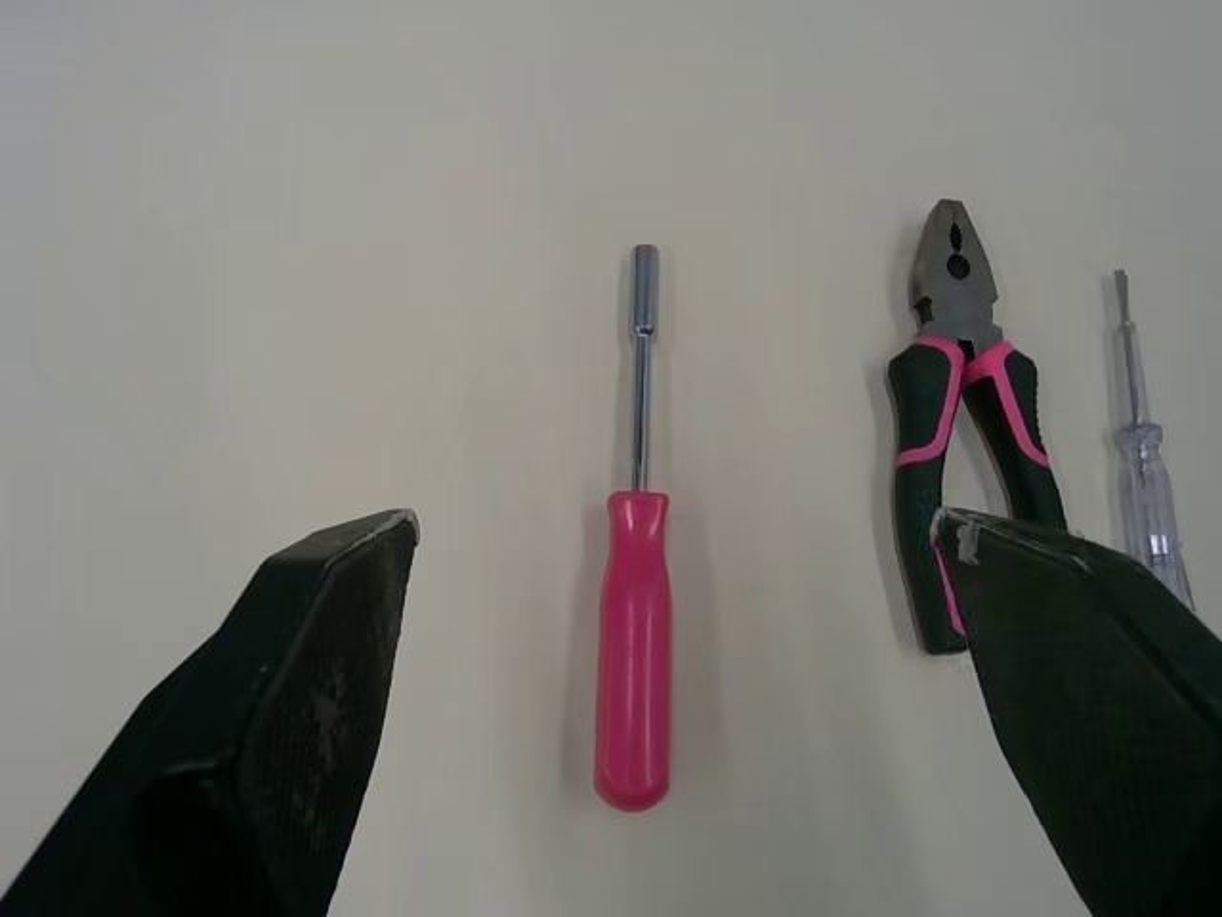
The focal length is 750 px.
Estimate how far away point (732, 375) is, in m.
0.254
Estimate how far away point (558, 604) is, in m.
0.229
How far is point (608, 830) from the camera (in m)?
0.212
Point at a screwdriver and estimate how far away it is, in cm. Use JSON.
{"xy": [634, 639], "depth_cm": 21.1}
